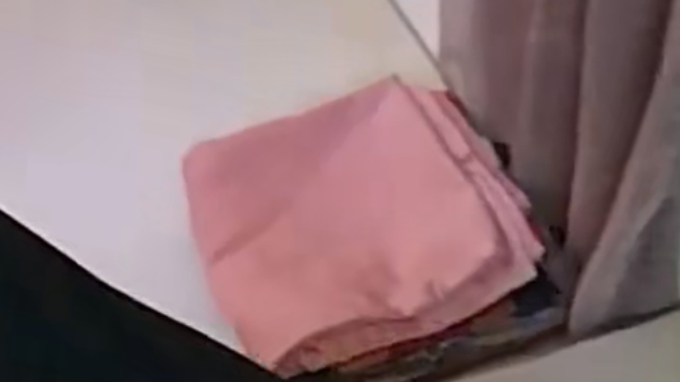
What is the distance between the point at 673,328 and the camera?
73.0 cm

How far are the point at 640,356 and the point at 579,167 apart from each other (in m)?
0.17

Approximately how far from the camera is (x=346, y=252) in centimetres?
83.8

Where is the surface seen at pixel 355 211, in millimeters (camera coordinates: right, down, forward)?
(13, 18, 864)

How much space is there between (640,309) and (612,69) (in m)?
0.18

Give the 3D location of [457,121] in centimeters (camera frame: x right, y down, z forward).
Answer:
(10.4, -6.1, 91.3)

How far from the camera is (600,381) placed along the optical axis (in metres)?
0.71

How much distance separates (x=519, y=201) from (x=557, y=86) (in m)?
0.10

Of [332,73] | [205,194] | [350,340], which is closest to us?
[350,340]

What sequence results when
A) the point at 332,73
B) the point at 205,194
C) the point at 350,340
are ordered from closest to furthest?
1. the point at 350,340
2. the point at 205,194
3. the point at 332,73

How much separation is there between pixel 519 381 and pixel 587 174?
196mm

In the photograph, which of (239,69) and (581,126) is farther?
(239,69)

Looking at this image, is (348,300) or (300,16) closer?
(348,300)

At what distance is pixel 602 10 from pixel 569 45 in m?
0.04

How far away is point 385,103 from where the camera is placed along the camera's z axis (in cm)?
91.9

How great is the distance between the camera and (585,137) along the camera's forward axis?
0.81m

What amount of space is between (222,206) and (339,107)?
0.15 meters

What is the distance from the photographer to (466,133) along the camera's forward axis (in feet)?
2.94

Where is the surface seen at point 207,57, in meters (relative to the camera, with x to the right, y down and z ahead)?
(-0.176, -0.178, 1.390)

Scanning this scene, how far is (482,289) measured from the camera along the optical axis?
81.4 cm

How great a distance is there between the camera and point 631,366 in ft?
2.35

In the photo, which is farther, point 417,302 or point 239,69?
point 239,69

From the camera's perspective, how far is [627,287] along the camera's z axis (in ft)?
2.45
